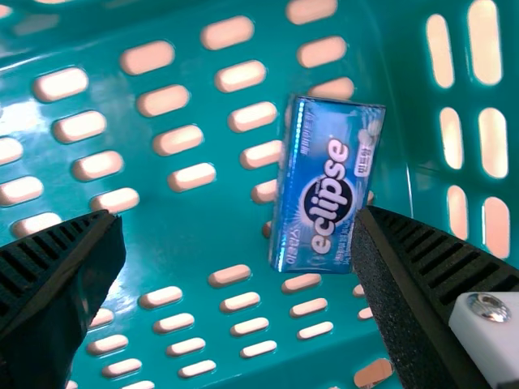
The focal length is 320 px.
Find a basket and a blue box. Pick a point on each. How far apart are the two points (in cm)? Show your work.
Basket: pixel (125, 119), depth ≈ 14.0 cm
Blue box: pixel (332, 137), depth ≈ 13.3 cm
Offset in the image plane ≈ 9.1 cm
Depth offset = 14.0 - 13.3 = 0.7 cm
Straight-line distance = √(offset in the image plane² + depth offset²) = √(9.1² + 0.7²) = 9.1 cm
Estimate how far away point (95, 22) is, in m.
0.122
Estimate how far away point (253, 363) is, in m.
0.190
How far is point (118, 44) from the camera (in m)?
0.131
